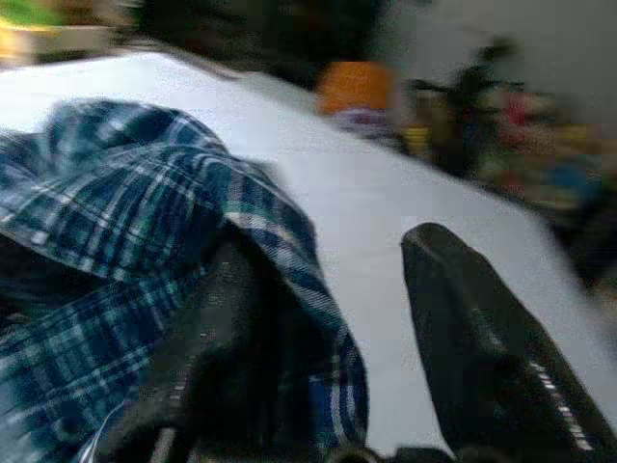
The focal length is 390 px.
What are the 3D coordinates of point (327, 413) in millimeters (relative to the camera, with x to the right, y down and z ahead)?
(4, 38, 79)

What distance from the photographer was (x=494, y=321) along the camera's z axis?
6.4 cm

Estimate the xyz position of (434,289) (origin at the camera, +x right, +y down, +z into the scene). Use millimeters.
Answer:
(26, 13, 79)

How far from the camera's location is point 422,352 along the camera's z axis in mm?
82

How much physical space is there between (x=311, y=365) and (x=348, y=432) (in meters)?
0.015

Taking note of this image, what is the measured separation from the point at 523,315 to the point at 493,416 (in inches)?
0.68

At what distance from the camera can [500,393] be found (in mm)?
61

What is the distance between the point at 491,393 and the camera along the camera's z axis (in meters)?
0.062

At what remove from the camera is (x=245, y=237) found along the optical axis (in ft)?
0.251

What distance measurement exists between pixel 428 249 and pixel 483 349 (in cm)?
2.8

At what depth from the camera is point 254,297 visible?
67 mm

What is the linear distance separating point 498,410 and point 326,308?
35 mm

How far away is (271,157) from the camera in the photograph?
52.4 cm

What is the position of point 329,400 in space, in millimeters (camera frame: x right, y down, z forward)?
(4, 36, 81)

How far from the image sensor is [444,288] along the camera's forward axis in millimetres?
74

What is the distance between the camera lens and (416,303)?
87 mm
